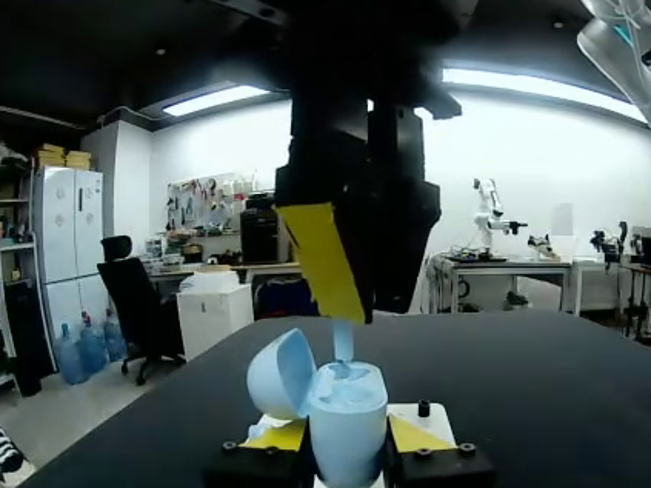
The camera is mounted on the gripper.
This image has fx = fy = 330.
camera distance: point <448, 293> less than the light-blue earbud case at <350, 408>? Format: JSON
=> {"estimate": false}
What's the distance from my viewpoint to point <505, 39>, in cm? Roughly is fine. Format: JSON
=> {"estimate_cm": 223}
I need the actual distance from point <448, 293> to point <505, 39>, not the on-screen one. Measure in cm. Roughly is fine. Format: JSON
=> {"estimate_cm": 243}
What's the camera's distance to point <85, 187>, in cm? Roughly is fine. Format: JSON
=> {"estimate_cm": 267}
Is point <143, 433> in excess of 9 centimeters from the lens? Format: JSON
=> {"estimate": true}
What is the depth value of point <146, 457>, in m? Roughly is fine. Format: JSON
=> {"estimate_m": 0.19}
